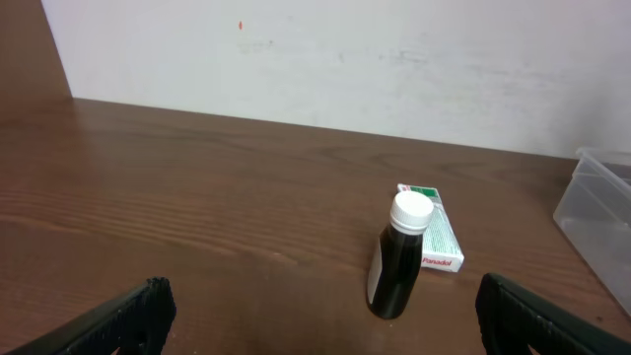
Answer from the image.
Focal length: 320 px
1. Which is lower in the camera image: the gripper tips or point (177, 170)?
the gripper tips
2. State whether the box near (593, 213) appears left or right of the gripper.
right
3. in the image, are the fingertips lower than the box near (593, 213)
yes
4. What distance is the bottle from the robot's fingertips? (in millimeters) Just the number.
169
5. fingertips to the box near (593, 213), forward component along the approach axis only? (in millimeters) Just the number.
241
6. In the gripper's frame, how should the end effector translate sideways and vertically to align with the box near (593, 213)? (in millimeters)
317 right, 125 down
